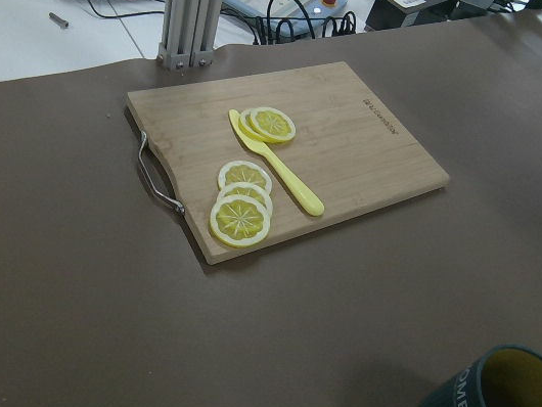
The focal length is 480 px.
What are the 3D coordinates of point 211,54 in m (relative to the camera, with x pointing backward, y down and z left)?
(-0.624, -0.197, 0.079)

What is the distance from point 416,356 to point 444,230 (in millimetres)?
169

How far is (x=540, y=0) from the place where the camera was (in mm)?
1078

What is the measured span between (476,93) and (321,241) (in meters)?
0.44

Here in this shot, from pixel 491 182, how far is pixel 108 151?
0.48m

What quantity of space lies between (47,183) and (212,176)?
162mm

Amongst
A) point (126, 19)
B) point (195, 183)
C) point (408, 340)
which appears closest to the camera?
point (408, 340)

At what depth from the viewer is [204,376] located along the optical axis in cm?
38.2

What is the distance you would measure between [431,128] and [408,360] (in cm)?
35.8

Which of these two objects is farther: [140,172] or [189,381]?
[140,172]

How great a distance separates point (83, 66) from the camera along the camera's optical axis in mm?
728

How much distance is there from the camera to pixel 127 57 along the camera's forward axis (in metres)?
0.77

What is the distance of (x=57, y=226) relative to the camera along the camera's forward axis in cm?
43.1

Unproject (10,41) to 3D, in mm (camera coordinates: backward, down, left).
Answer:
(-723, -254, 407)

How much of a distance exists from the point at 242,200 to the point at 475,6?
0.92m

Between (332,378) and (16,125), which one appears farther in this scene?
(16,125)

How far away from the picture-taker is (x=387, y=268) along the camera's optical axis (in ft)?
1.64

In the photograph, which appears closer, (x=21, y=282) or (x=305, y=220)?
(x=21, y=282)

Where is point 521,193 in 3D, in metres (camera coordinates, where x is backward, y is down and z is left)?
(-0.635, -0.013, -0.327)

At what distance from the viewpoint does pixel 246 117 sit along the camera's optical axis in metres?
0.55

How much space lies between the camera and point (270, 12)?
0.90 metres

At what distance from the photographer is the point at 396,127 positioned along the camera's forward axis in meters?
0.63

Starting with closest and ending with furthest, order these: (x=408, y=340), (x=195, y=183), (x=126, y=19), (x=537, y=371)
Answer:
(x=537, y=371)
(x=408, y=340)
(x=195, y=183)
(x=126, y=19)
